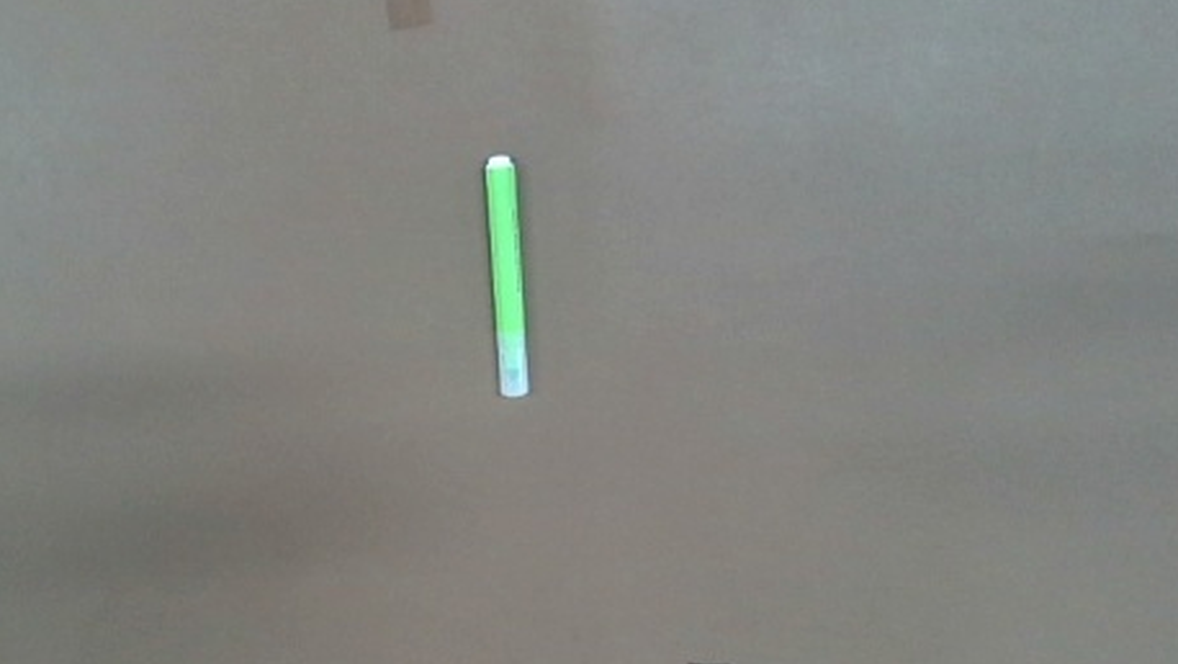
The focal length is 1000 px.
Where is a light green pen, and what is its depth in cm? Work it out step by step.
Pixel: (497, 171)
Edge pixels: (499, 155), (514, 397)
Apparent size = sqrt((514 - 499)^2 + (397 - 155)^2) = 242 px
Actual size ≈ 13.5 cm
Distance = focal length * actual size / apparent size = 1000 * 13.5 / 242 = 55.8 cm
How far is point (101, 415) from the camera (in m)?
0.573
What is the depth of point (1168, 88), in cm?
53.4
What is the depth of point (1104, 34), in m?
0.532
